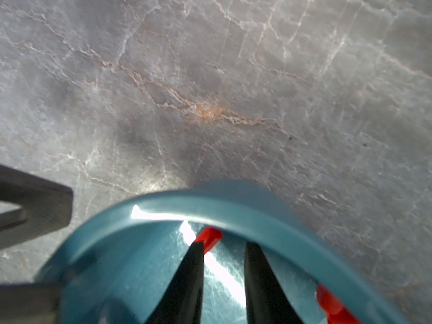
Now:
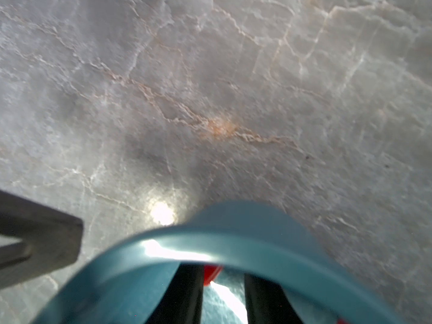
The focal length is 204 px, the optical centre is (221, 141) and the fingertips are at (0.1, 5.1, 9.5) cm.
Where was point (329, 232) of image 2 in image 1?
[310, 207]
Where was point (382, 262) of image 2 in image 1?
[359, 234]
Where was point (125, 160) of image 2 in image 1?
[118, 145]
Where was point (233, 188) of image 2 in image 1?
[221, 169]
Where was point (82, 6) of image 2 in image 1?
out of view
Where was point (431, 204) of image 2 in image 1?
[405, 179]
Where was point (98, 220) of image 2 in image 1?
[94, 202]
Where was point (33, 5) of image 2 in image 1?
out of view
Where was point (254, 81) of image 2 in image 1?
[240, 66]
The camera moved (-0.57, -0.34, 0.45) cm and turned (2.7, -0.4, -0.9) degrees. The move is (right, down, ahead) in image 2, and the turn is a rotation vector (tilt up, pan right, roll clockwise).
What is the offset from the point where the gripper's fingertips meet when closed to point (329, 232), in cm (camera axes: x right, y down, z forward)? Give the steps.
Match in image 1: (310, 207)
Lens distortion: small
Corrected for the turn = (310, 207) rotated by (-2.7, 0.4, 0.9) degrees = (312, 219)
Shift in x = 312 - 329 = -17 px
Pixels from centre = 312 - 221 = 91 px
Depth = (focal length * move right - pixels from centre * move ahead) / shift = (204 * (-0.57) - 91 * 0.45) / (-17) = (-116.28 - 40.95) / (-17) = -157.23 / (-17) = 9.2 cm
Right of the camera ~ 4.9 cm
Down from the camera ~ 3.9 cm
Offset = (right, down, depth) - fingertips = (4.9, 3.9, 9.2) - (0.1, 5.1, 9.5) = (4.8, -1.2, -0.3) cm
Is that point where the fingertips would close? maybe
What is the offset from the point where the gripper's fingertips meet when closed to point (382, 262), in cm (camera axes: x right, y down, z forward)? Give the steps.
Match in image 1: (359, 234)
Lens distortion: small
Corrected for the turn = (359, 234) rotated by (-2.7, 0.4, 0.9) degrees = (363, 249)
Shift in x = 363 - 382 = -19 px
Pixels from centre = 363 - 221 = 142 px
Depth = (focal length * move right - pixels from centre * move ahead) / shift = (204 * (-0.57) - 142 * 0.45) / (-19) = (-116.28 - 63.9) / (-19) = -180.18 / (-19) = 9.5 cm
Right of the camera ~ 7.5 cm
Down from the camera ~ 5.3 cm
Offset = (right, down, depth) - fingertips = (7.5, 5.3, 9.5) - (0.1, 5.1, 9.5) = (7.4, 0.2, 0.0) cm
Is that point where the fingertips would close? no
